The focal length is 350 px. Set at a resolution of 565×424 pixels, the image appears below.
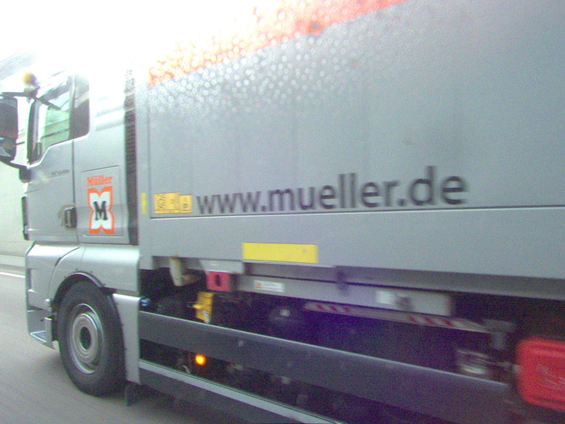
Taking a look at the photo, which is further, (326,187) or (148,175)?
(148,175)

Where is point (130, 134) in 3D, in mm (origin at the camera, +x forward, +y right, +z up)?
(2683, -1153, 568)

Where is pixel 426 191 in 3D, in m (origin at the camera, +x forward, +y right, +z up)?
(1.40, 0.59, 0.08)

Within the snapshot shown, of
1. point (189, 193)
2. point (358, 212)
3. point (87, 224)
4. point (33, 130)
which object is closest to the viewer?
point (358, 212)

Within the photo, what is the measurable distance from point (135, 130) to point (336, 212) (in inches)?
68.8

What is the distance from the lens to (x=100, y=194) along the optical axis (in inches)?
117

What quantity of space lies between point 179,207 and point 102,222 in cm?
101

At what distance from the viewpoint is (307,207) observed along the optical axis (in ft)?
6.02

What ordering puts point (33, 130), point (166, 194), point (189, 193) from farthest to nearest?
point (33, 130) → point (166, 194) → point (189, 193)

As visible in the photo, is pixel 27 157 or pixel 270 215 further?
pixel 27 157

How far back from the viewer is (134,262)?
263cm

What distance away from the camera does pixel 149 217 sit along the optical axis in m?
2.48

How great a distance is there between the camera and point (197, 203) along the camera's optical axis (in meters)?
2.25

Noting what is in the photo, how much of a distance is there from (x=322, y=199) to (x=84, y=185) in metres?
2.33

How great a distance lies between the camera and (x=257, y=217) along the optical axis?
6.55ft

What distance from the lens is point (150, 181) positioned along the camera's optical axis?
251 cm

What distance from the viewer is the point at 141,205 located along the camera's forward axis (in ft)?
8.37

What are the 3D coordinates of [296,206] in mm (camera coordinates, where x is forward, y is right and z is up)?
(1842, 77, 27)

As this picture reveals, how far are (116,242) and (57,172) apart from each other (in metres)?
1.19

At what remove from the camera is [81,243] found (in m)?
3.09

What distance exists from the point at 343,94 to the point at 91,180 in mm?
2325

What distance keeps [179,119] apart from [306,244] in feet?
3.95

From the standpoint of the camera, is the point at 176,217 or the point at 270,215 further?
the point at 176,217
